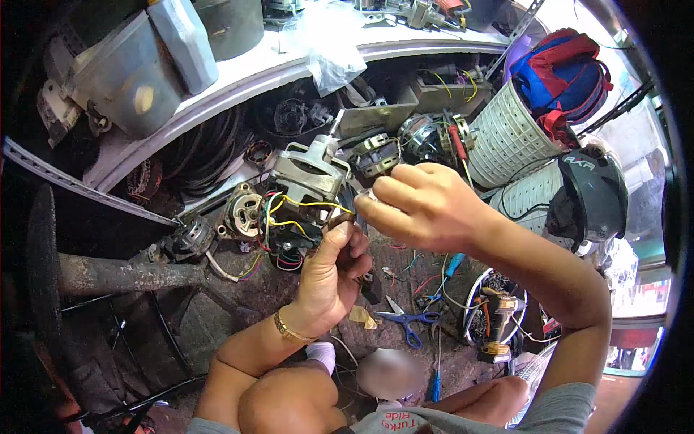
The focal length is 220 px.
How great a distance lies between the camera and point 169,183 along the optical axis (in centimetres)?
45.3

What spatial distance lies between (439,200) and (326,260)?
11.8 cm

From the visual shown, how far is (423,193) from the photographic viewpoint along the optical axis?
0.166 metres

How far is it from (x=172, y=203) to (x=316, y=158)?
0.553 m

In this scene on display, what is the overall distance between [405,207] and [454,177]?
0.181 feet

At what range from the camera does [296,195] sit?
21.9cm

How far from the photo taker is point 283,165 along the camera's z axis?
226 millimetres

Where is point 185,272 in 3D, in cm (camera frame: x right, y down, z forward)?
(-38.8, 13.8, 45.6)

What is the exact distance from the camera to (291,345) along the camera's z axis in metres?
0.243

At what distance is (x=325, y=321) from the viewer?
0.223m

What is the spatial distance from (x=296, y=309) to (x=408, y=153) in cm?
58.4

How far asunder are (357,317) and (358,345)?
3.69 inches

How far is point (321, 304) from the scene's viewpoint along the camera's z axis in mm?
215

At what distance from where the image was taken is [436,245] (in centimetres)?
17.1

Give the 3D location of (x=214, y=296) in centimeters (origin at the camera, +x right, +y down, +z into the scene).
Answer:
(-38.5, 24.5, 58.7)

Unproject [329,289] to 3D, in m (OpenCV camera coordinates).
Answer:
(-0.009, 0.072, 0.217)

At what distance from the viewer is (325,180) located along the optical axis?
226 millimetres
